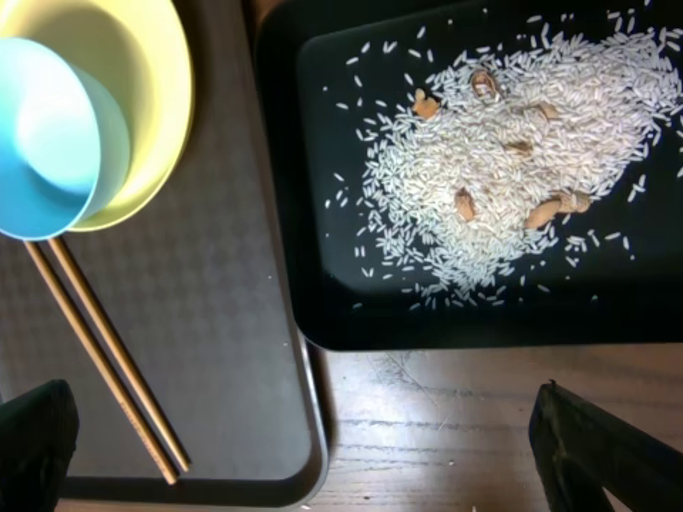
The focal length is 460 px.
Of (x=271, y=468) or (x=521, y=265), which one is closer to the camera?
(x=521, y=265)

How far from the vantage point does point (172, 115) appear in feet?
0.94

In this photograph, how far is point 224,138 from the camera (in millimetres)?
288

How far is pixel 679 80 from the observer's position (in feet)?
0.78

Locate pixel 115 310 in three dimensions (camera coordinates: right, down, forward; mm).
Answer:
(-168, 41, 329)

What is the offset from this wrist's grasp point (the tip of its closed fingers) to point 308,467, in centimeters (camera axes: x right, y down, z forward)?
(-1.4, 11.3, 22.6)

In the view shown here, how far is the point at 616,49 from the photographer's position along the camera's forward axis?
23.9cm

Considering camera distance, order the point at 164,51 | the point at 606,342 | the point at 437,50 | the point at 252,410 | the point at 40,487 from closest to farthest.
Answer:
the point at 40,487, the point at 606,342, the point at 437,50, the point at 164,51, the point at 252,410

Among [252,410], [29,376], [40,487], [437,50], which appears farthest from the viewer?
[29,376]

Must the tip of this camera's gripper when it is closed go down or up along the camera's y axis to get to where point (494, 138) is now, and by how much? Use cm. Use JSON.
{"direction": "up", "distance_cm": 9.6}

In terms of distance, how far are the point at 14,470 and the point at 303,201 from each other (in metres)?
0.22

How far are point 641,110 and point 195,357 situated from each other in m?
0.30

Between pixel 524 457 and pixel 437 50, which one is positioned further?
pixel 524 457

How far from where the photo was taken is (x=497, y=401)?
11.41 inches

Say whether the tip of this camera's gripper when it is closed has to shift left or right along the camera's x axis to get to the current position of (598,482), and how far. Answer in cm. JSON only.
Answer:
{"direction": "right", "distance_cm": 5.4}

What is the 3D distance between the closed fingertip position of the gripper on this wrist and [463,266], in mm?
199

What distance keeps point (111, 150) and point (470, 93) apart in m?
0.21

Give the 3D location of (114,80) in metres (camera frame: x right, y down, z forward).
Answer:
(-0.150, -0.116, 0.290)

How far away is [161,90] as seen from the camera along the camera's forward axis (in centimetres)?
28.5

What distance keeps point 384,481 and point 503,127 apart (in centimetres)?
23.6

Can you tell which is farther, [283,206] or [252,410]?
[252,410]

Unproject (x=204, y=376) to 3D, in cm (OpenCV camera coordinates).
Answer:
(-10.0, 8.7, 32.6)

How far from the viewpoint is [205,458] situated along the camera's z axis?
1.114 ft

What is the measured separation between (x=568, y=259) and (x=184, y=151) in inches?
9.41

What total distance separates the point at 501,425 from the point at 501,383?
28 mm

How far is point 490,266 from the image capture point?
27.2 cm

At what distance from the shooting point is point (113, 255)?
1.051 ft
